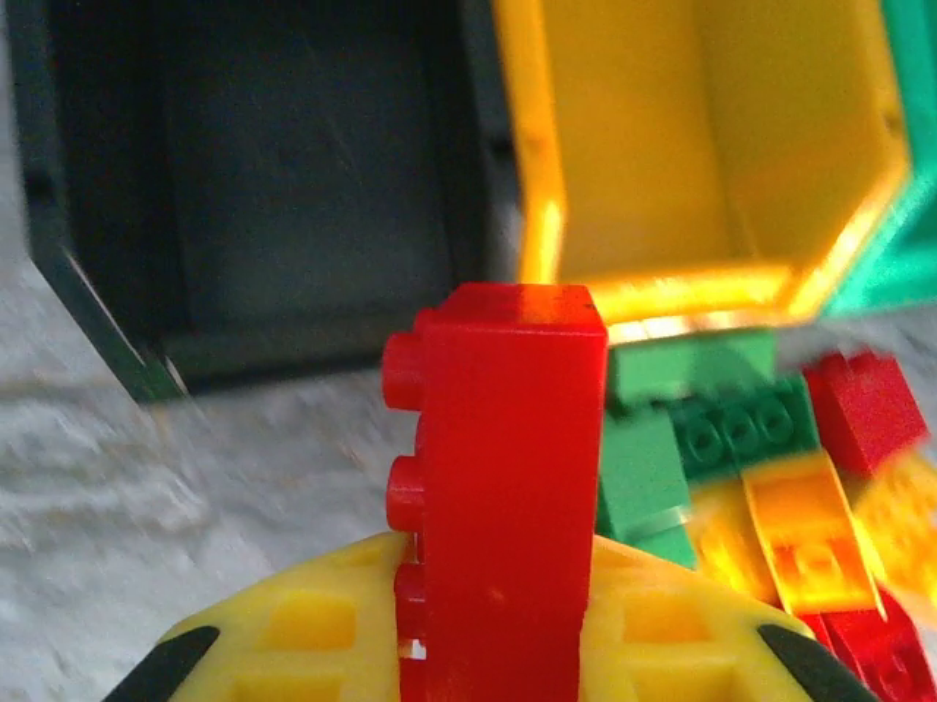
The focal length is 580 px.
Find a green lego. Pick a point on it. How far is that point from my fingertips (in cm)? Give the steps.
Where the fingertips would meet: at (483, 567), depth ≈ 9.3 cm
Green lego: at (662, 369), depth ≈ 21.0 cm
Forward = object depth − fingertip depth = 21.0 − 9.3 = 11.7 cm
Right of the fingertips ≈ 6.7 cm
Down from the fingertips ≈ -2.9 cm
Total distance = √(forward² + right² + down²) = √(11.7² + 6.7² + (-2.9)²) = 13.8 cm
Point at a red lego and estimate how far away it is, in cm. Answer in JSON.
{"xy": [499, 366], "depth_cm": 5.9}
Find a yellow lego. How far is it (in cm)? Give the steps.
Position in the image: (798, 505)
Opposite edges: (782, 459), (833, 610)
Size in pixels = √((833 − 782)² + (610 − 459)²) = 159 px
Real size ≈ 5.9 cm
Depth = focal length × real size ÷ size in pixels = 580 × 5.9 ÷ 159 = 21.5 cm
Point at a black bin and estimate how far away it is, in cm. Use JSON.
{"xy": [255, 186], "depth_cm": 21.4}
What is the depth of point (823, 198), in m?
0.19
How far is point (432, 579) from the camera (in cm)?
6.6
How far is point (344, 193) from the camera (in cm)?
22.0
